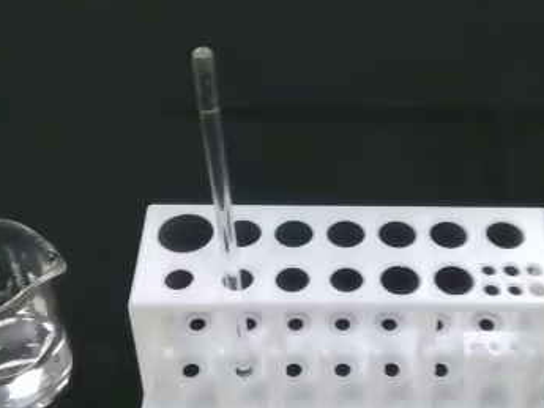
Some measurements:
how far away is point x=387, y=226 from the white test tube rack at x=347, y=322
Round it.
~6 cm
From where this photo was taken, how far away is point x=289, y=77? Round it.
~77 cm
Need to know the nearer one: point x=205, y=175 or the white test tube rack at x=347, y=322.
The white test tube rack at x=347, y=322
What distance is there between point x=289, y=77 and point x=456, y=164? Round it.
~16 cm
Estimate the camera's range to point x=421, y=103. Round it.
~74 cm
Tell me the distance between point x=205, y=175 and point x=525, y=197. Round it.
~23 cm
